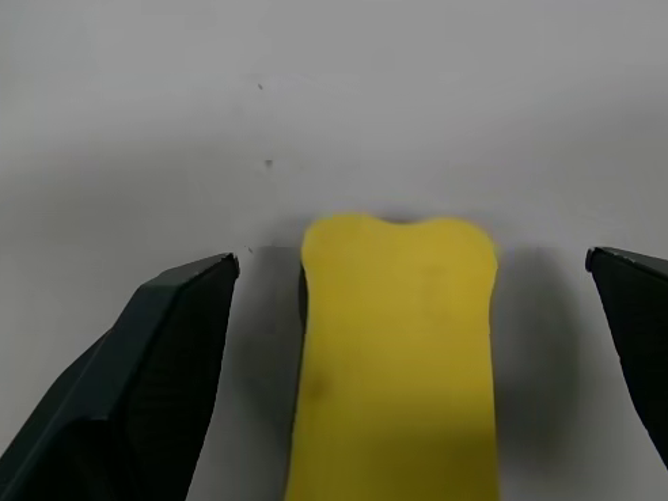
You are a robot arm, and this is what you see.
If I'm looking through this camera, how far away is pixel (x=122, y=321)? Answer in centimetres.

7.1

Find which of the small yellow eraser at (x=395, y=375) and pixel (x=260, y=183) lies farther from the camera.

pixel (x=260, y=183)

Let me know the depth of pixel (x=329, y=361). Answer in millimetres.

97

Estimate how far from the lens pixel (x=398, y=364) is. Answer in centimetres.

9.7

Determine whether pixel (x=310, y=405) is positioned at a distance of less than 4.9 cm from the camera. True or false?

false

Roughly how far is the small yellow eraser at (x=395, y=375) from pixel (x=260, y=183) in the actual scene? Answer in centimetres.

6.2

